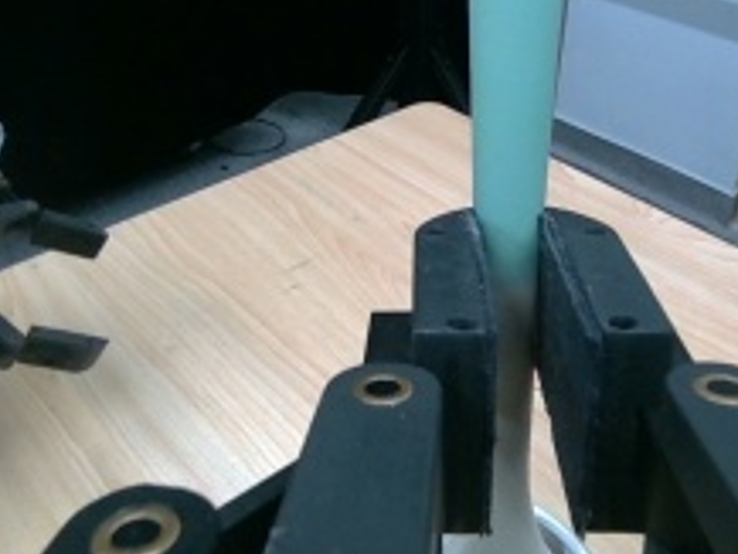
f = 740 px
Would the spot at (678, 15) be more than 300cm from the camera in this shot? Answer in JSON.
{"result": false}
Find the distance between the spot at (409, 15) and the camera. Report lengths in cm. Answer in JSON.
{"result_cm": 168}
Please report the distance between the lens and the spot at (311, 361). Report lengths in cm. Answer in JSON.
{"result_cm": 51}
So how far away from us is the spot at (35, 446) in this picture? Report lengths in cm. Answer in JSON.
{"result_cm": 47}
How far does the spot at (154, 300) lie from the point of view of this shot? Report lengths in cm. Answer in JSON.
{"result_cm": 57}
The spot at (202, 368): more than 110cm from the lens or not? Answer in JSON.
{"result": false}
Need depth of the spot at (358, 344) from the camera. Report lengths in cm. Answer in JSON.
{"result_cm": 52}
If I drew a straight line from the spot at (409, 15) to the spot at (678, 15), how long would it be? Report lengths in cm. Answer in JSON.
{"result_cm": 60}
